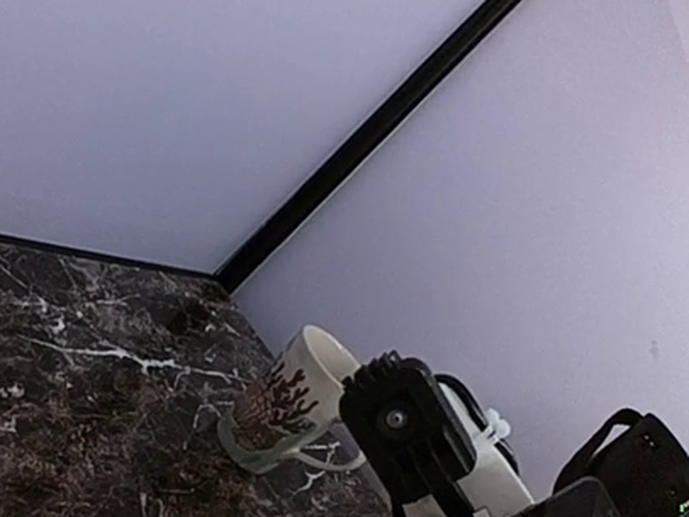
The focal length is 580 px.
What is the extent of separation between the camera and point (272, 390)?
20.61 inches

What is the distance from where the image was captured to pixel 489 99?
2.693 ft

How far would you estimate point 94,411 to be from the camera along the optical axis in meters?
0.43

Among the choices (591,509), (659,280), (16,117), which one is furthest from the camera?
(659,280)

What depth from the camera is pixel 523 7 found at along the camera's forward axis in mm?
817

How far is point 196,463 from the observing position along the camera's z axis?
488mm

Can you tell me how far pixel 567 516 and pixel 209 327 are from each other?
0.60 meters

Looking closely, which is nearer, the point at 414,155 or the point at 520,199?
the point at 520,199

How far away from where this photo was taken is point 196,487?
1.522ft

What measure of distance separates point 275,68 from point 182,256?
0.31m

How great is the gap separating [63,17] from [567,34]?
27.37 inches

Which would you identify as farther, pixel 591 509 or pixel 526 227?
pixel 526 227

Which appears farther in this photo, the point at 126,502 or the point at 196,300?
the point at 196,300

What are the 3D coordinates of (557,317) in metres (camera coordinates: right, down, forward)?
(0.287, 0.079, 0.748)

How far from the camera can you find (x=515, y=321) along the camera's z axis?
76.9 centimetres

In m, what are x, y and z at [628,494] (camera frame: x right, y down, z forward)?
(0.136, 0.110, 0.238)

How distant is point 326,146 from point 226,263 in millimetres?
242

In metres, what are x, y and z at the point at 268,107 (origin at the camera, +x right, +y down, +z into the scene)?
(-0.089, -0.180, 0.676)

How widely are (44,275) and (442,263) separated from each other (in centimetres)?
52.5

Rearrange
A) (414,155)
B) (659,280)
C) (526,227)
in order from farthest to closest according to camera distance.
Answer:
1. (414,155)
2. (526,227)
3. (659,280)

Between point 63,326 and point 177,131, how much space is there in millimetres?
244

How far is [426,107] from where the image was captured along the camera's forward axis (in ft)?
2.81

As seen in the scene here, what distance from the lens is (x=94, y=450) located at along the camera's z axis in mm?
401
